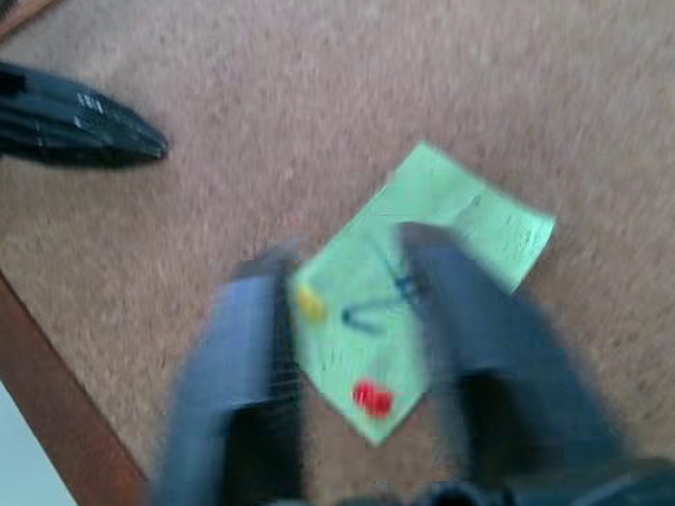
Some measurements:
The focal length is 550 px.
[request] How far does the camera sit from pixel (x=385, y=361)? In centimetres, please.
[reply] Pixel (x=385, y=361) sits about 15.7 centimeters away.
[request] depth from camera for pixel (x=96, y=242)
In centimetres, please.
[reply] About 18.8 centimeters.
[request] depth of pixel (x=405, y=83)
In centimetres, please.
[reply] Somewhere near 20.9 centimeters.
